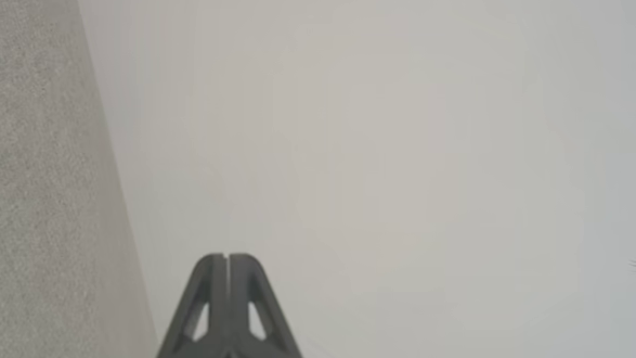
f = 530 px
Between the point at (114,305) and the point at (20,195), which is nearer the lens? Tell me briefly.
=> The point at (20,195) is nearer the lens.
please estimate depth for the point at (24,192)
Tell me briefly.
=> Around 26.8 centimetres.
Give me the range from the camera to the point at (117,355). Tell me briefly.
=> Roughly 38.1 centimetres.
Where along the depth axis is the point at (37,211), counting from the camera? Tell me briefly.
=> 28.1 centimetres from the camera.
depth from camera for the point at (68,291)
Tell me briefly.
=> Somewhere near 30.9 centimetres.
